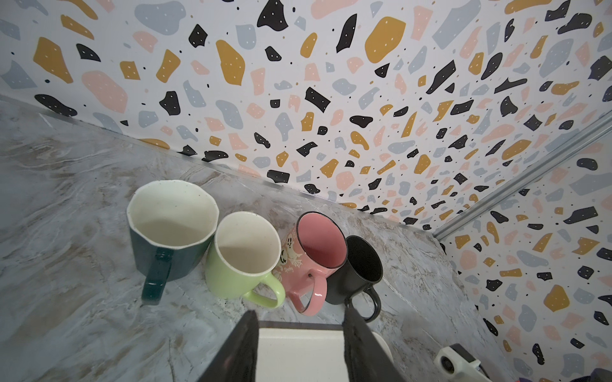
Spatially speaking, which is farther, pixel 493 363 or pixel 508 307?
pixel 508 307

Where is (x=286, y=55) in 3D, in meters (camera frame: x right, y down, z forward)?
(-0.027, -0.223, 0.353)

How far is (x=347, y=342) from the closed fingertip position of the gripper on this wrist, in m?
0.02

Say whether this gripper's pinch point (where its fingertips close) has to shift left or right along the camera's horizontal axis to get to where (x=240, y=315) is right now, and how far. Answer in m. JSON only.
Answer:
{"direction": "left", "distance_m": 0.087}

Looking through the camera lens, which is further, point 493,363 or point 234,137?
point 493,363

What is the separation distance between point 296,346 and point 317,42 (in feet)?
1.44

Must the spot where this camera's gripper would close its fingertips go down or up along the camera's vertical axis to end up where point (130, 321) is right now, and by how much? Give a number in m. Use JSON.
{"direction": "down", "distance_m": 0.077}

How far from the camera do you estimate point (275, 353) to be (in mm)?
294

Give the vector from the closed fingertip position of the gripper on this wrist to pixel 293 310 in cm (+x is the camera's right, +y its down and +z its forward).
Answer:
(-1.3, 11.6, 25.4)

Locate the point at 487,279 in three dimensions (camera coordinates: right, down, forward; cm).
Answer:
(58.7, 23.3, 67.9)

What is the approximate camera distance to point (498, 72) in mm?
423

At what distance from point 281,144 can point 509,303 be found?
30.54 inches

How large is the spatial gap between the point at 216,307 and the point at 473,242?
0.83 metres

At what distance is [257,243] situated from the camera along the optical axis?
304 millimetres

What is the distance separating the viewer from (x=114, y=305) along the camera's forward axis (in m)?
0.24

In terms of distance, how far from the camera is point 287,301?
35.4 centimetres

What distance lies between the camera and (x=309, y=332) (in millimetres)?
327

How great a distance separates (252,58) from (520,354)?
3.071 feet

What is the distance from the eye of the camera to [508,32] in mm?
376

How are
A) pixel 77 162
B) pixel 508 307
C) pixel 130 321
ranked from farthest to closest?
pixel 508 307, pixel 77 162, pixel 130 321

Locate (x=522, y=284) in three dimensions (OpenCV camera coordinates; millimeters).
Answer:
(629, 221, 612)

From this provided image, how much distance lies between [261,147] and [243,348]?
1.422 ft

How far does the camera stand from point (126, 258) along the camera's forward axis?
27.6cm

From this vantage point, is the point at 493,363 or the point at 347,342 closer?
the point at 347,342

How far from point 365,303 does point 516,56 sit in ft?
1.73

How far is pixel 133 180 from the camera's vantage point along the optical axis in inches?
13.47

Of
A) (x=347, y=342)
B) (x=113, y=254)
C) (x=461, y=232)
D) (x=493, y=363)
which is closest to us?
(x=347, y=342)
